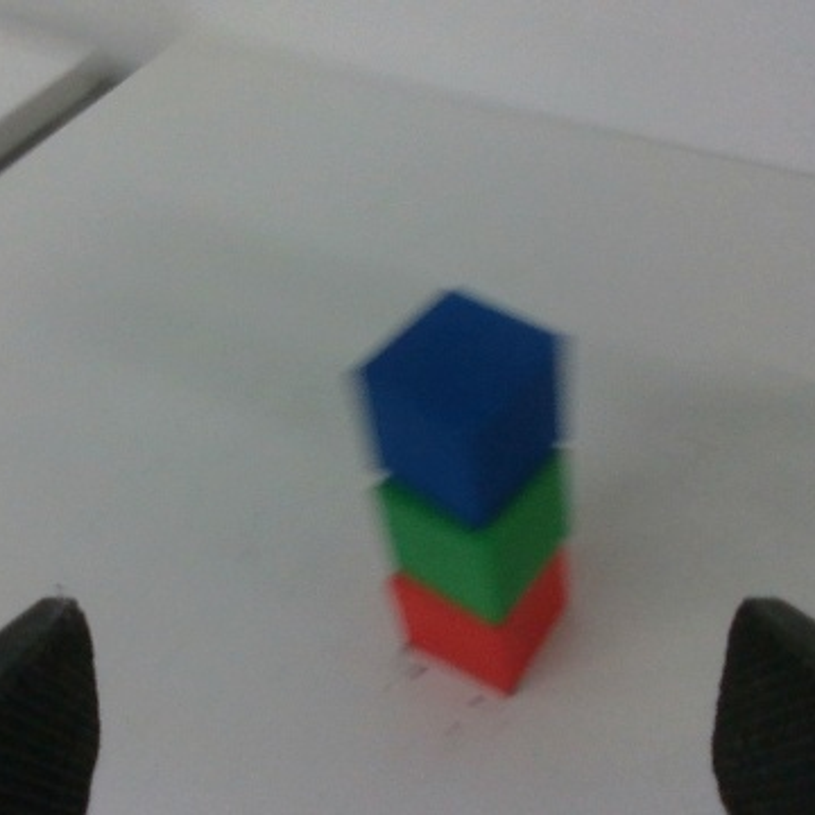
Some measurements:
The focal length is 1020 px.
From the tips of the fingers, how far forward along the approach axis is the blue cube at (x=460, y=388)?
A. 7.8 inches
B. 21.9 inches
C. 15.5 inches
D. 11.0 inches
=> A
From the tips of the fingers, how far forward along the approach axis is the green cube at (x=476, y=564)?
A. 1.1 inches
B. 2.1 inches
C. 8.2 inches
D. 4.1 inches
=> C
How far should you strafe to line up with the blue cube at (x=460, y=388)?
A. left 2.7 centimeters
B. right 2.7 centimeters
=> B
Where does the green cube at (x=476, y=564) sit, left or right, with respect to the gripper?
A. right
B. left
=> A
